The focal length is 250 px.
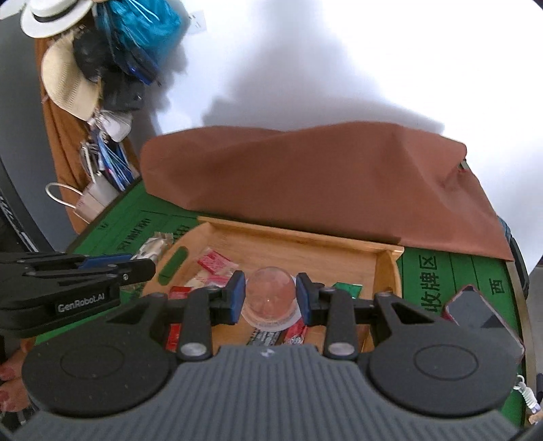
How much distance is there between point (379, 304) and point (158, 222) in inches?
21.82

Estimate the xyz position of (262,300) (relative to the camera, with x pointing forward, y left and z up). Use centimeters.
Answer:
(13.3, 0.3, -4.6)

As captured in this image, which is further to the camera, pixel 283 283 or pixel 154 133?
pixel 154 133

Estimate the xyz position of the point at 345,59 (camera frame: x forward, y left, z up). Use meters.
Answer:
(0.663, -0.244, 0.495)

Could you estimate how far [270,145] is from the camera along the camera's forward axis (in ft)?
1.587

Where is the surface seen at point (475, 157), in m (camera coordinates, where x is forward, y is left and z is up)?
(0.667, -0.751, 0.213)

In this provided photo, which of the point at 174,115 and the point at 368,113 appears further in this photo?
the point at 174,115

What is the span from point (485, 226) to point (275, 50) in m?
0.784

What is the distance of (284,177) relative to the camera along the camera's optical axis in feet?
1.567

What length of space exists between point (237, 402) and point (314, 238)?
378 millimetres

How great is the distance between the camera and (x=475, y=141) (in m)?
0.636

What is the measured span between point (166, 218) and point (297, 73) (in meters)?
0.619

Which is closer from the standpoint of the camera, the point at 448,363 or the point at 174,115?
the point at 448,363

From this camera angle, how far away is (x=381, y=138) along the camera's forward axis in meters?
0.455

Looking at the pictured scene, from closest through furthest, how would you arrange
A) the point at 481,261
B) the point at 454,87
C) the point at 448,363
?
1. the point at 448,363
2. the point at 481,261
3. the point at 454,87

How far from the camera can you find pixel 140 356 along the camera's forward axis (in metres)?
0.049

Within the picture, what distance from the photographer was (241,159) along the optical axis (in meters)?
0.495

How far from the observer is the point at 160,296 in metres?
0.084

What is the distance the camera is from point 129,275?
14.9 centimetres

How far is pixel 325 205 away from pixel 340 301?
37.3 cm

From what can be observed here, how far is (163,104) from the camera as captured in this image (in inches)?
39.50

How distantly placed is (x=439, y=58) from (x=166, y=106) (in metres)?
1.101

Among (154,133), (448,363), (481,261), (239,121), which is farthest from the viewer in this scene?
(154,133)
